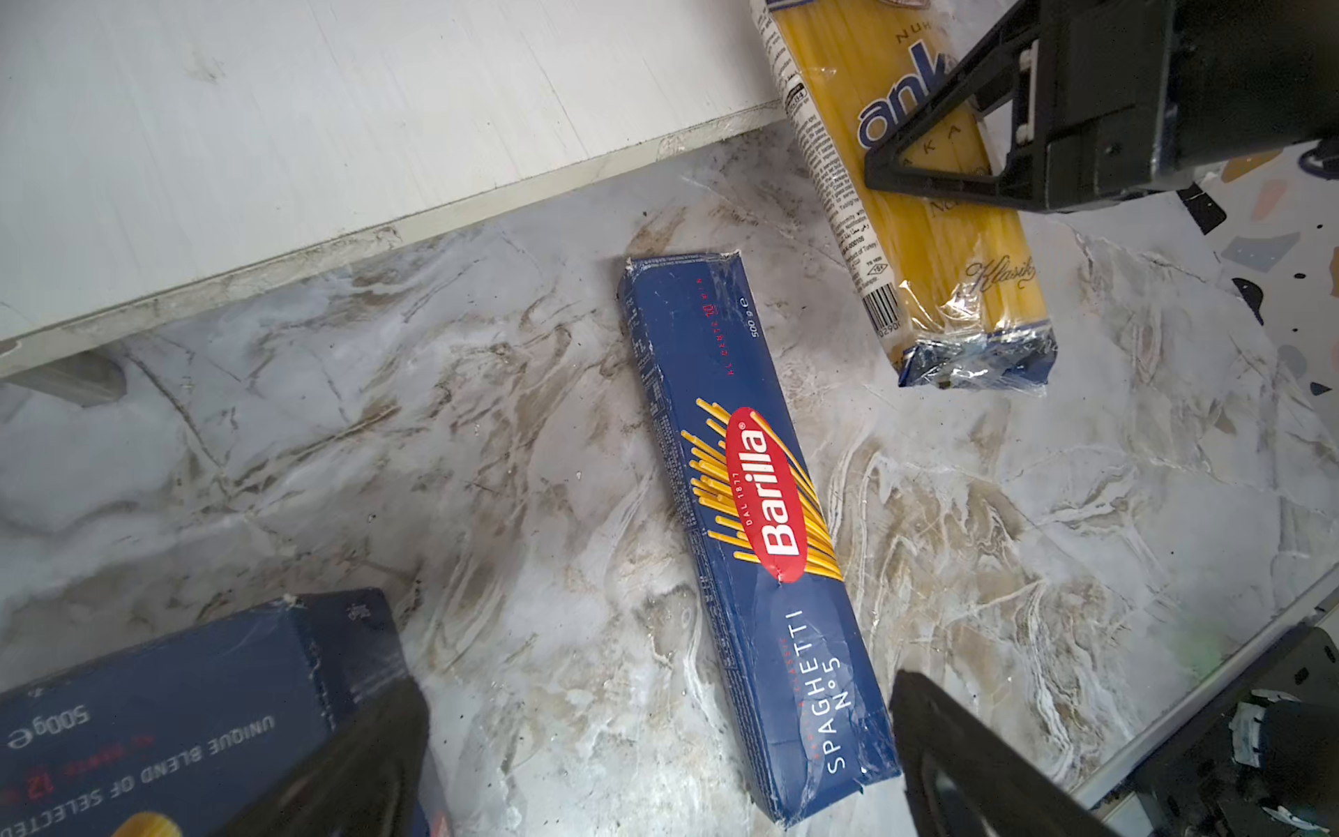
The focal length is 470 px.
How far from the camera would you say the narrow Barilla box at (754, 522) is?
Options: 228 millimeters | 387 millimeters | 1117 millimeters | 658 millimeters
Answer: 228 millimeters
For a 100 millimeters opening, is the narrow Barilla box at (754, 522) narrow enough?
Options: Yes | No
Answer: Yes
